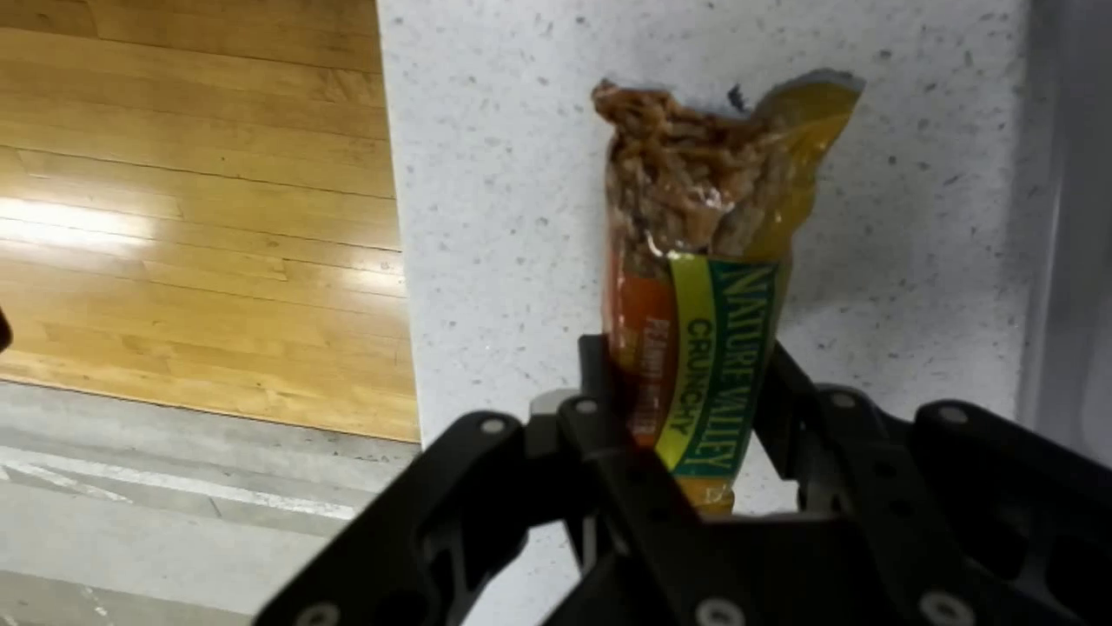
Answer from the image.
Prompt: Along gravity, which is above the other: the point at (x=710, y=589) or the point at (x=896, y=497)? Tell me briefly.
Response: Of the point at (x=710, y=589) and the point at (x=896, y=497), the point at (x=710, y=589) is higher.

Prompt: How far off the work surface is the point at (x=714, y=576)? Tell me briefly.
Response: The point at (x=714, y=576) is 0.114 metres above the work surface.

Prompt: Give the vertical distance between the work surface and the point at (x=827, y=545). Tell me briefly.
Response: Measured up from the work surface, the point at (x=827, y=545) is at 0.101 metres.

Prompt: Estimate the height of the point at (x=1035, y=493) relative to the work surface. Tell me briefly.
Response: Measured up from the work surface, the point at (x=1035, y=493) is at 0.082 metres.

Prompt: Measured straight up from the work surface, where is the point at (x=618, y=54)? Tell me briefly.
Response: Relative to the work surface, the height of the point at (x=618, y=54) is 0.000 metres.

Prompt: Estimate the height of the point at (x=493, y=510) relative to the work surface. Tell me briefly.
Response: Relative to the work surface, the height of the point at (x=493, y=510) is 0.091 metres.

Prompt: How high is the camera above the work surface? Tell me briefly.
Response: The camera is 0.156 metres above the work surface.

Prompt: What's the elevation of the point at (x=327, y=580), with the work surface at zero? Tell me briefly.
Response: The point at (x=327, y=580) is 0.117 metres above the work surface.

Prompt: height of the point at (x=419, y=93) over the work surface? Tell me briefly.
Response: The point at (x=419, y=93) is 0.000 metres above the work surface.

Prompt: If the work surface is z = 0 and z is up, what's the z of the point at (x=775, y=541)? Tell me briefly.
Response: Measured up from the work surface, the point at (x=775, y=541) is at 0.101 metres.

